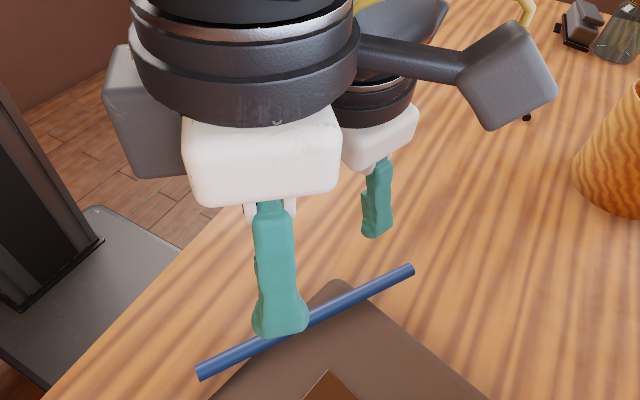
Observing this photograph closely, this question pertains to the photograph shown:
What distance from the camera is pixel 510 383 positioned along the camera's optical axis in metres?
0.366

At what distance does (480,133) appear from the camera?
2.025ft

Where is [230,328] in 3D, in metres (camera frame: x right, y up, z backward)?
(-0.088, -0.127, -0.379)

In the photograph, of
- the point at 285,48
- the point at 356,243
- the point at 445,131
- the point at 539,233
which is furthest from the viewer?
the point at 445,131

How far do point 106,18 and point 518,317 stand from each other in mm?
2139

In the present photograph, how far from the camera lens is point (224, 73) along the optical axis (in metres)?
0.096

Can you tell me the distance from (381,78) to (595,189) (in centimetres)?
48.7

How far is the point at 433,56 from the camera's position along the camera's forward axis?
12.0 centimetres

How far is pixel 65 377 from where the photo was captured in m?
0.339

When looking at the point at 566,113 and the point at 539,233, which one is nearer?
the point at 539,233

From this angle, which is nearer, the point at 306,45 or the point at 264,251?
the point at 306,45

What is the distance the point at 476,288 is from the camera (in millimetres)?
431

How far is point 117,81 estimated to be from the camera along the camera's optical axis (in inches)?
4.43

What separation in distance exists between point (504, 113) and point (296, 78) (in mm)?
69

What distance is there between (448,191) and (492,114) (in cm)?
42.2

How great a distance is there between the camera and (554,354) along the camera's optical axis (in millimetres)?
388

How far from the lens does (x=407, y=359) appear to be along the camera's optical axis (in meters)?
0.338

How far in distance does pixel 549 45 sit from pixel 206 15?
969 millimetres

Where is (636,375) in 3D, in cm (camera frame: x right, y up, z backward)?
(31.4, -17.4, -38.1)

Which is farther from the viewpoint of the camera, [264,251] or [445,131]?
[445,131]

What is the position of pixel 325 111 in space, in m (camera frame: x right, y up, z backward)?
(0.002, 0.027, -0.118)

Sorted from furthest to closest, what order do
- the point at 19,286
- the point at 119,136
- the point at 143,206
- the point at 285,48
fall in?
the point at 143,206
the point at 19,286
the point at 119,136
the point at 285,48

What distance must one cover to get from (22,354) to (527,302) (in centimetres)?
97.0
